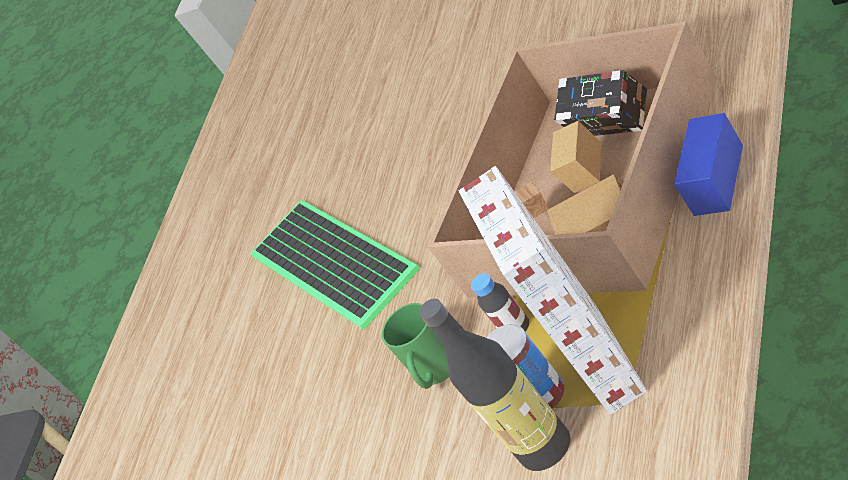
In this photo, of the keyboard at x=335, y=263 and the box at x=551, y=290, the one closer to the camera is the box.
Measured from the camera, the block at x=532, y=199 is 7 feet away.
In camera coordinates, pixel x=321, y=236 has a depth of 8 feet.
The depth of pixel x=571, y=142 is 7 feet.
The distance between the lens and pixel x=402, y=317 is 7 feet.
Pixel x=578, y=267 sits 7 feet from the camera.
